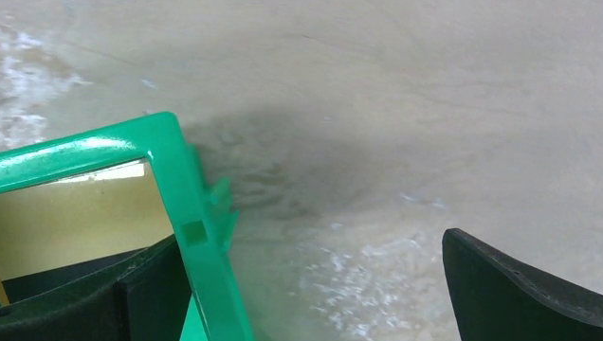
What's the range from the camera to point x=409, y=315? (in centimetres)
21.1
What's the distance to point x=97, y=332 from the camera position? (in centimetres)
8.3
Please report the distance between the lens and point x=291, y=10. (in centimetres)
19.1
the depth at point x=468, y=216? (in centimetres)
20.8
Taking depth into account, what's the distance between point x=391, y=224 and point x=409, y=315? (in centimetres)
5.1
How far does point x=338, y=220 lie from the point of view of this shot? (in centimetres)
20.3
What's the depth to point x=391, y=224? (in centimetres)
20.5
